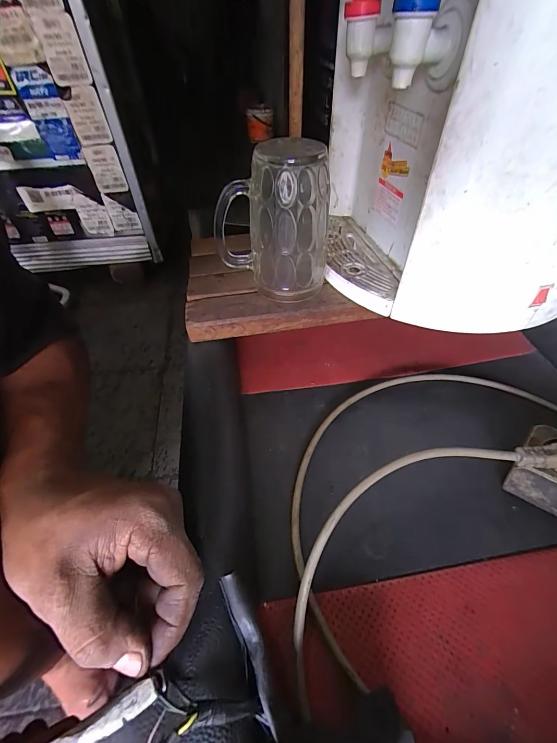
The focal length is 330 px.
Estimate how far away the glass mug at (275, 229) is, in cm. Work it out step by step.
Edge pixels: (276, 137), (276, 301)
Real size: about 15.6 cm
Size in pixels = 301 - 137 = 164 px
Depth = focal length * real size / size in pixels = 330 * 15.6 / 164 = 31.4 cm
